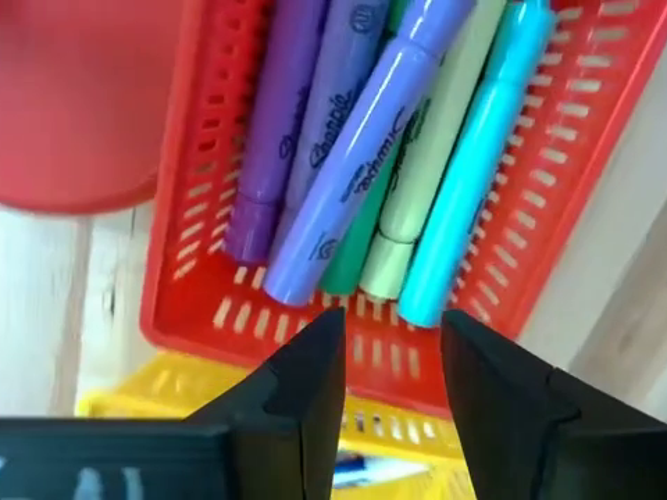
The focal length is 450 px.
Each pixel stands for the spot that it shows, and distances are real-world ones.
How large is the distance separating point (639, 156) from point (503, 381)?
148 mm

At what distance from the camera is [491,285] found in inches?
5.96

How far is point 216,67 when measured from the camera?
0.13 metres

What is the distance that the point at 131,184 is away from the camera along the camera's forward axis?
0.515 ft

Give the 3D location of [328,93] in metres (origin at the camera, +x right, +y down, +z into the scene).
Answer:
(-0.001, -0.050, 0.145)

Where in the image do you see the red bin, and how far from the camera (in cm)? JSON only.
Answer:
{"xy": [203, 300], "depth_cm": 15.6}

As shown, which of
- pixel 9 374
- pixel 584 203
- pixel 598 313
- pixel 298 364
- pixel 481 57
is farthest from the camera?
pixel 9 374

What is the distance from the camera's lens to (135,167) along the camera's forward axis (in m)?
0.15

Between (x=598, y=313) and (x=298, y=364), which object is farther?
(x=598, y=313)

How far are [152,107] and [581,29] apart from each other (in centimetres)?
13.5

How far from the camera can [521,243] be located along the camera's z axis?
14.2 cm

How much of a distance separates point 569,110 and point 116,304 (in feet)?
0.64

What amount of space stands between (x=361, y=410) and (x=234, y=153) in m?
0.10

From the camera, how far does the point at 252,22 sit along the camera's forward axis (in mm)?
137

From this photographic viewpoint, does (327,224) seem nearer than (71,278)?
Yes

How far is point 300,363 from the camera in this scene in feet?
0.25

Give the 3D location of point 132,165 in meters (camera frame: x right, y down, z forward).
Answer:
(-0.067, -0.028, 0.155)

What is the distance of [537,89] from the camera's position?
148 millimetres
